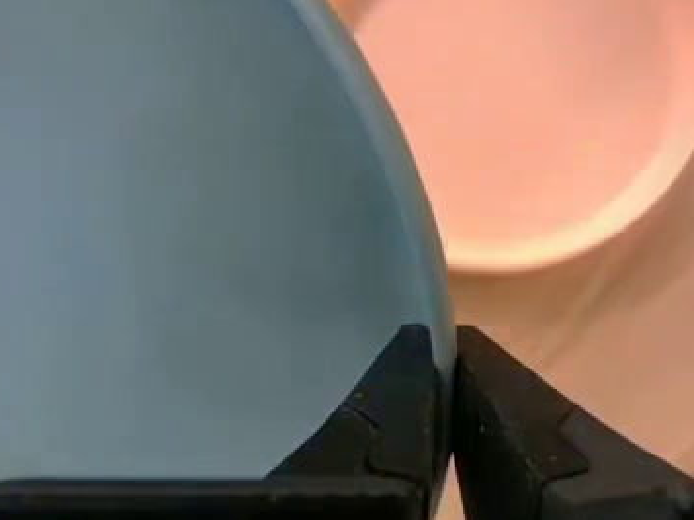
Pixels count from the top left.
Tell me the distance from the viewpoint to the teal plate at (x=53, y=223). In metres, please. 0.141 m
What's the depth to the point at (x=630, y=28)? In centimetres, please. 27.5 cm
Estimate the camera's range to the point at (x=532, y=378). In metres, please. 0.082 m
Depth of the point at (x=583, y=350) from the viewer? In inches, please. 10.8 in
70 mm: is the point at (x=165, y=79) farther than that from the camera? yes
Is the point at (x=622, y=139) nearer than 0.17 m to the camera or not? no
